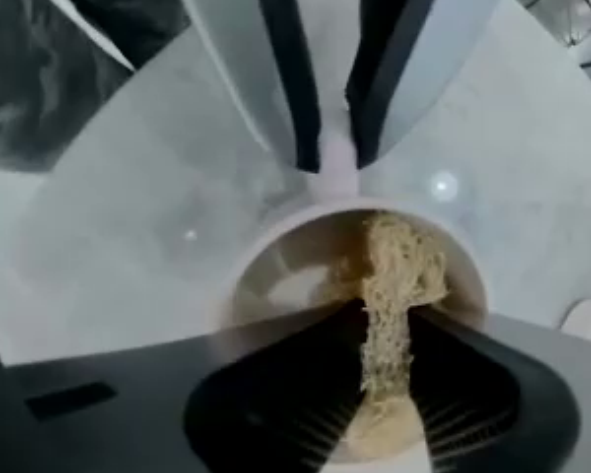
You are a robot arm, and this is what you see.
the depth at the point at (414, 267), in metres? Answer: About 0.106 metres.
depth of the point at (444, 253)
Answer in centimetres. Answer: The depth is 10.5 centimetres.
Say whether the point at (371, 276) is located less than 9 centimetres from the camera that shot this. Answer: nope
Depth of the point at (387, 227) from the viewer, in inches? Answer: Roughly 4.3 inches.
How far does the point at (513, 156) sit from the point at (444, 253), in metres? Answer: Around 0.124 metres.
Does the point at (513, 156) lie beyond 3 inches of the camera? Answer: yep
